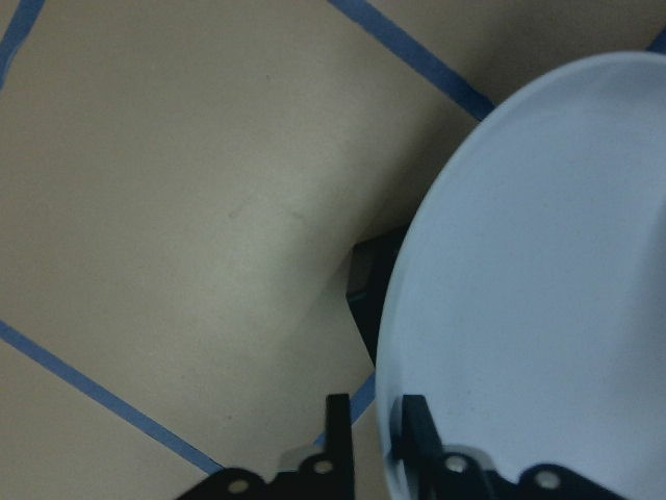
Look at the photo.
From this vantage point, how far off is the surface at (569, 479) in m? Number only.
0.104

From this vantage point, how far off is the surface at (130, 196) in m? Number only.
0.235

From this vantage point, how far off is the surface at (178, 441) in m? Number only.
0.267

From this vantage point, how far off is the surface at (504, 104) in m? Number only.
0.156

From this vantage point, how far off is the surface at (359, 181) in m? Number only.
0.226

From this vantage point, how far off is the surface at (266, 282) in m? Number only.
0.242

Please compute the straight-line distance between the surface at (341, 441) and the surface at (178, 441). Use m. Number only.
0.175

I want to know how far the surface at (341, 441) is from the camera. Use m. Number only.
0.127

